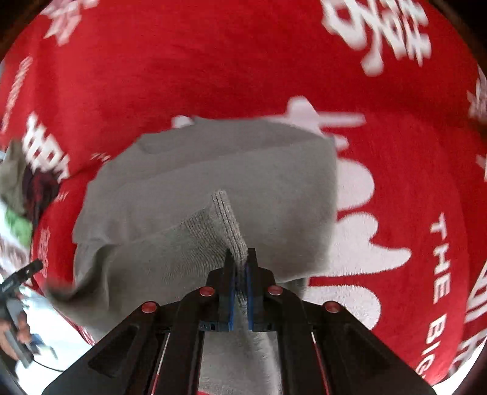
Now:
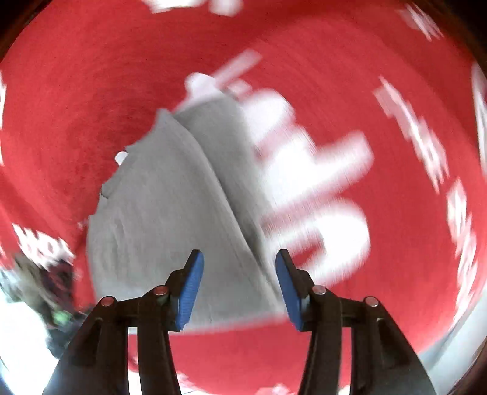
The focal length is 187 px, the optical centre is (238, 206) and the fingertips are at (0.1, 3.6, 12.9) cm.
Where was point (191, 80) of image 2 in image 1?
[297, 101]
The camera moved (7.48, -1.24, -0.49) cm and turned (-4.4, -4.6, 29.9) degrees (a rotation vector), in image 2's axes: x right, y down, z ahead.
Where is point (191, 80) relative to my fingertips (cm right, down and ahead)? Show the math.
Same point in image 1: (297, 101)
Lens distortion: too large to triangulate
Depth: about 20.8 cm
Right of the camera: about -6.5 cm
Down from the camera: about -17.3 cm
From the fingertips = (right, down, depth) - fingertips = (-6.5, -17.3, 20.8) - (0.1, 3.6, 12.9) = (-6.6, -20.9, 7.9) cm
Is that point where the fingertips would close? no
